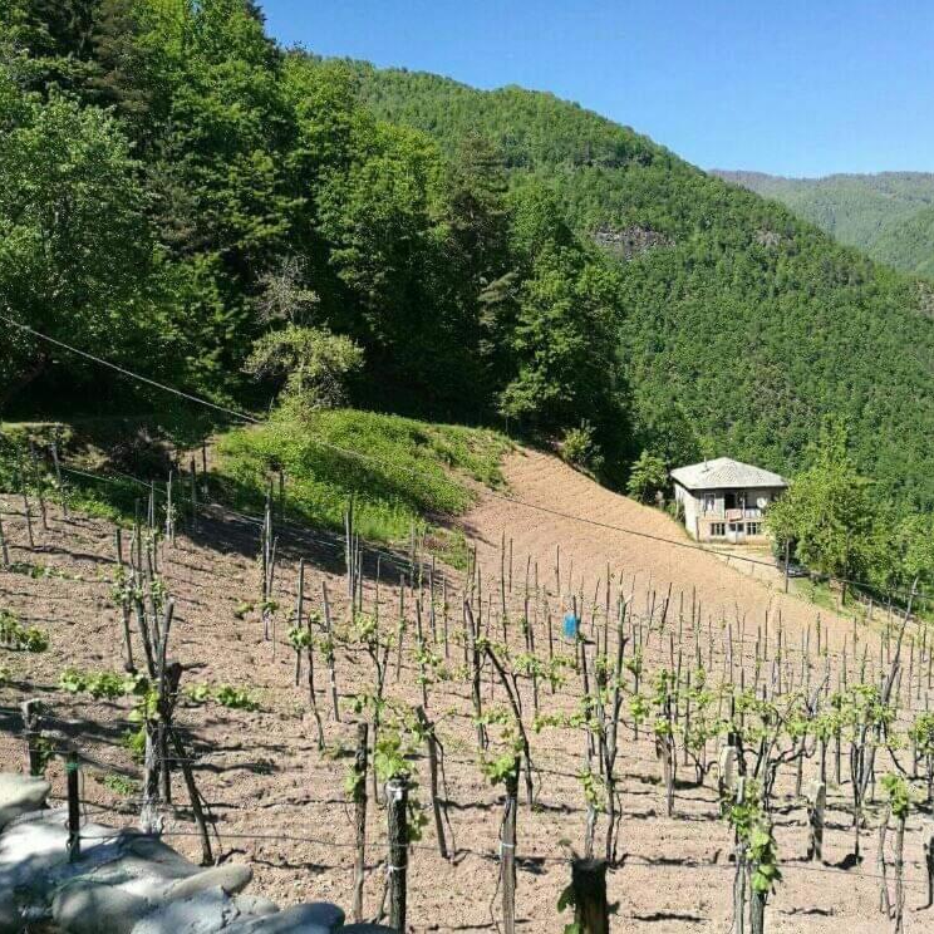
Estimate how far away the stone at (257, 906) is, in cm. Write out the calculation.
Edge pixels: (235, 906), (279, 906)
Actual size ≈ 16.5 cm
Size in the image = 279 − 235 = 44 px
Focal length ≈ 910 px
Depth = focal length × actual size ÷ size in the image = 910 × 16.5 ÷ 44 = 341.2 cm
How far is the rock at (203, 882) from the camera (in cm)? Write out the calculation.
Edge pixels: (171, 886), (252, 877)
Actual size ≈ 31.8 cm
Size in the image = √((252 − 171)² + (886 − 877)²) = 81 px
Depth = focal length × actual size ÷ size in the image = 910 × 31.8 ÷ 81 = 357.3 cm
